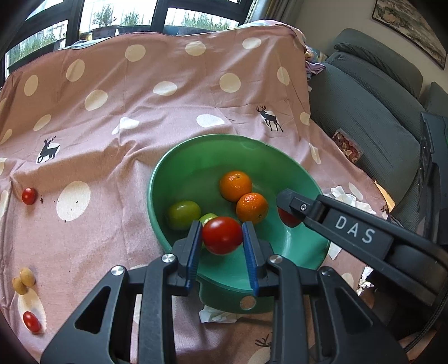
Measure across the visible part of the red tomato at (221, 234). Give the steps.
Actual span ≈ 2.7 cm
Edge pixels: (218, 216), (226, 254)
Span in pixels = sqrt((226 - 218)^2 + (254 - 216)^2) = 39 px
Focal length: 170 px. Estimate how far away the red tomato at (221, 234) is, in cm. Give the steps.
Distance = focal length * actual span / span in pixels = 170 * 2.7 / 39 = 11.8 cm
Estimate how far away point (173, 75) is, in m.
0.420
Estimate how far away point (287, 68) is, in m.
0.465
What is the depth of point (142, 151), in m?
0.229
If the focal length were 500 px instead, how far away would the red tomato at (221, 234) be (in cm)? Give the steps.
Distance = focal length * actual span / span in pixels = 500 * 2.7 / 39 = 34.6 cm
